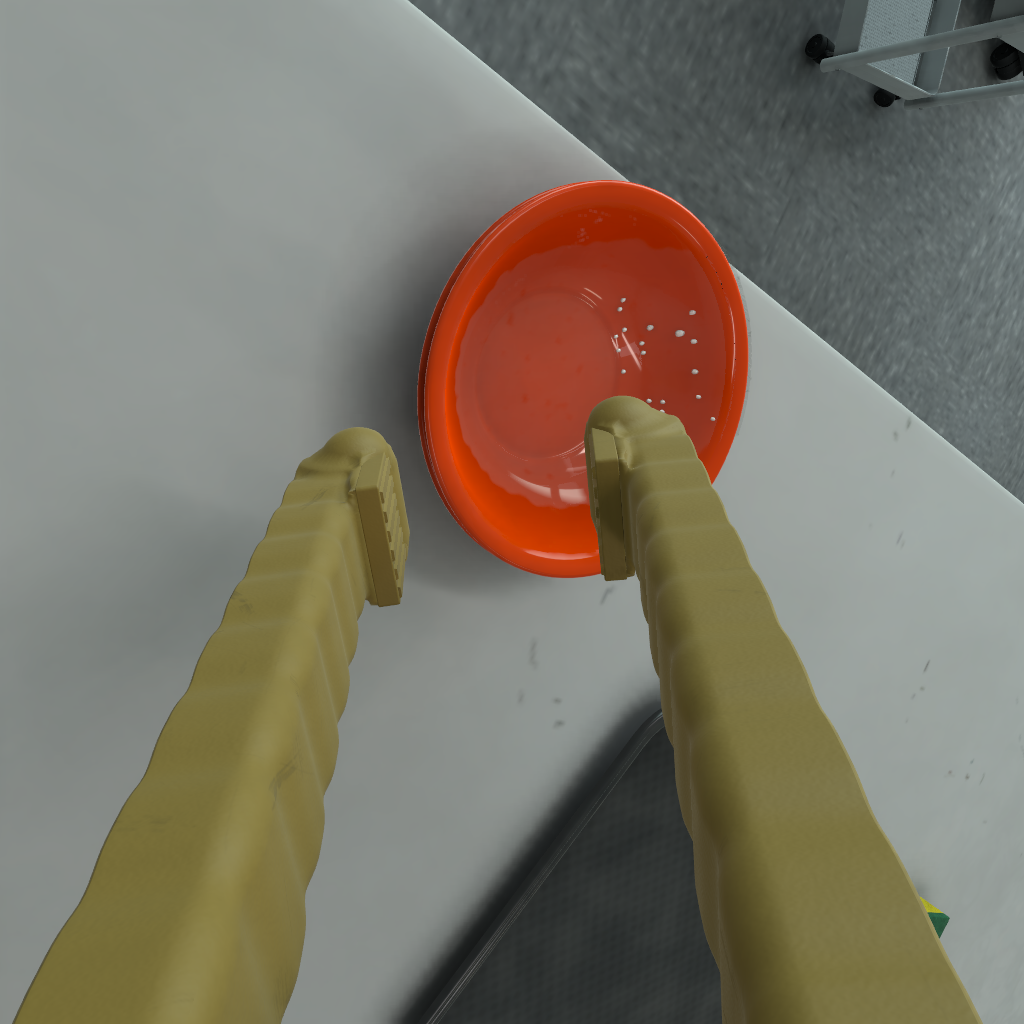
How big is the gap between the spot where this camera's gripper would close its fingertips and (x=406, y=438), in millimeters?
113

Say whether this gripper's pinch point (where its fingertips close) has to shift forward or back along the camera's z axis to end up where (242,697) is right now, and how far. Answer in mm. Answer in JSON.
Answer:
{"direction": "back", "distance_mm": 114}

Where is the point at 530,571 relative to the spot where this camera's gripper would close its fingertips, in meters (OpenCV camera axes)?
(0.012, 0.030, 0.090)

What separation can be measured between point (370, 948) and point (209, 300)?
311mm

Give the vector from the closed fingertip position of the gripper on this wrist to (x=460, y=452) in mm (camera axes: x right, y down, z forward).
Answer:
(-15, -16, 86)

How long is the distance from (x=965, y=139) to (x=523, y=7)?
39.83 inches

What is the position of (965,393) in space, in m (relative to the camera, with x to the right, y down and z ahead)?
(1.009, -0.264, 1.831)

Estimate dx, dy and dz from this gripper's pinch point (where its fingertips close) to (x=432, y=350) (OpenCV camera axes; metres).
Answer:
(-0.022, -0.047, 0.044)

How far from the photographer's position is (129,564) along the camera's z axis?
0.29m

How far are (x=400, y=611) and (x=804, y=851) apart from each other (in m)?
0.29

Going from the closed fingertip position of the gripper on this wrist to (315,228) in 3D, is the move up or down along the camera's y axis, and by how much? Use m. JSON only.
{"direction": "up", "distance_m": 0.095}

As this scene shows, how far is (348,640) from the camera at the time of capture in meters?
0.17

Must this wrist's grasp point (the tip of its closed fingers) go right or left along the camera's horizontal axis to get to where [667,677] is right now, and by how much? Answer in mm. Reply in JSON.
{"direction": "right", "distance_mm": 30}

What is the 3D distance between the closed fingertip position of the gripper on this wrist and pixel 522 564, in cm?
9.2

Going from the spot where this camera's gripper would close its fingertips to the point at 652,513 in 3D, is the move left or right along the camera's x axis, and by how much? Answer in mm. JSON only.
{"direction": "right", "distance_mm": 33}

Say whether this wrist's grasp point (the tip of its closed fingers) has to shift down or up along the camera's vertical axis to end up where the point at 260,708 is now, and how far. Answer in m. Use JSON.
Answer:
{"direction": "down", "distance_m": 0.035}

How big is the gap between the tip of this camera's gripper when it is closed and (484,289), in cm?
10.7

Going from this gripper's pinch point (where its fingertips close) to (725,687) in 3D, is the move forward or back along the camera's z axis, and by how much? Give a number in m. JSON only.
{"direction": "back", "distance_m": 0.125}

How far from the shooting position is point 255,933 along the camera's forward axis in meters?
0.09

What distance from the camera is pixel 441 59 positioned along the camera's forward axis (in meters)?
0.30
